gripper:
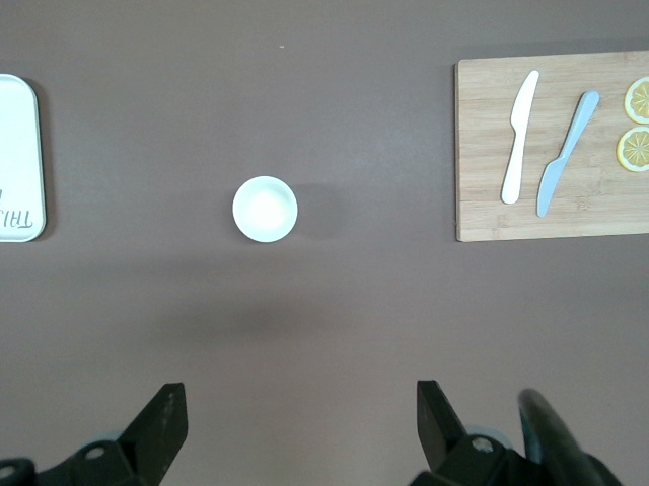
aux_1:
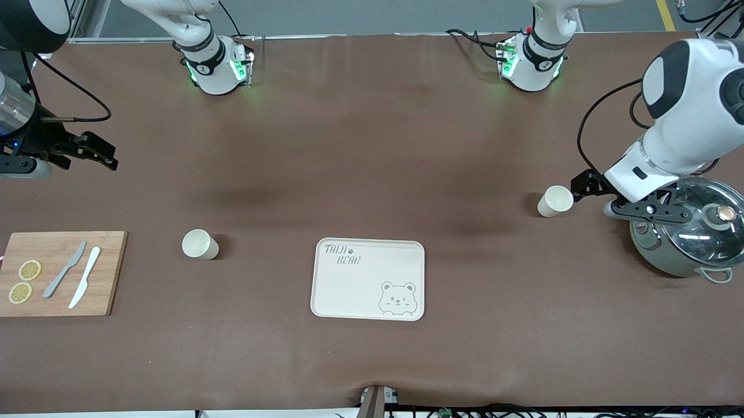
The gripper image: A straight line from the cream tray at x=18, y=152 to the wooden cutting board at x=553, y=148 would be 28.2 inches long.
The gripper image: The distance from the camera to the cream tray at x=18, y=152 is 20.6 inches.
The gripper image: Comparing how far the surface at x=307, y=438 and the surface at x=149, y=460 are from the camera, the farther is the surface at x=307, y=438.
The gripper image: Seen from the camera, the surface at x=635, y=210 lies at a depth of 20.8 inches.
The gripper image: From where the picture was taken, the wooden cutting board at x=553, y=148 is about 20.3 inches away.
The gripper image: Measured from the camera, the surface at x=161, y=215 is 21.2 inches away.
